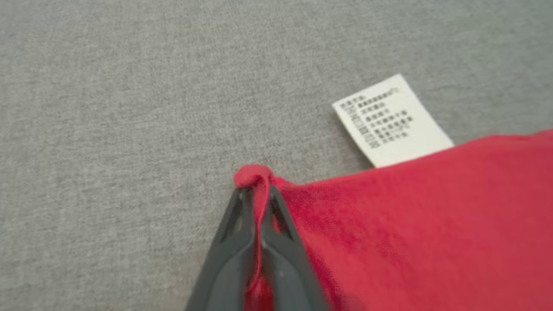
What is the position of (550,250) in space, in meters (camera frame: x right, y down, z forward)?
(0.075, 0.026, 0.087)

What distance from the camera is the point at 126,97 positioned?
0.398ft

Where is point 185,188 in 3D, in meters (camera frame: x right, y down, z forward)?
(-0.030, 0.011, 0.102)

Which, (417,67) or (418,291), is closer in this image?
(418,291)

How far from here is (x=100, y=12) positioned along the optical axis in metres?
0.153

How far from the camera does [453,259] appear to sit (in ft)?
0.281

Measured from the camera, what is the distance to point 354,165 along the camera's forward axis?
0.105 meters

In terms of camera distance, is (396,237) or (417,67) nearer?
(396,237)

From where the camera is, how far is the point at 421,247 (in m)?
0.087

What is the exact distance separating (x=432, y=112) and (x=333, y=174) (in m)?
0.046

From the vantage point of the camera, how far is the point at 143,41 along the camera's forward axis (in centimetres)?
13.9

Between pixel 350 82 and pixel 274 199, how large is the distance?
0.196ft

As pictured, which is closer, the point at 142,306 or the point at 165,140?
the point at 142,306

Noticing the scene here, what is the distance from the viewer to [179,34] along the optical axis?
140mm

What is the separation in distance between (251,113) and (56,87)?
0.085 meters

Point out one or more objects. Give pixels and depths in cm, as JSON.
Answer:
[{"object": "label", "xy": [392, 119], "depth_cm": 10.8}]

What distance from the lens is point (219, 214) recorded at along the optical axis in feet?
0.320

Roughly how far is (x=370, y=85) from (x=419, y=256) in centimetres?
6.5
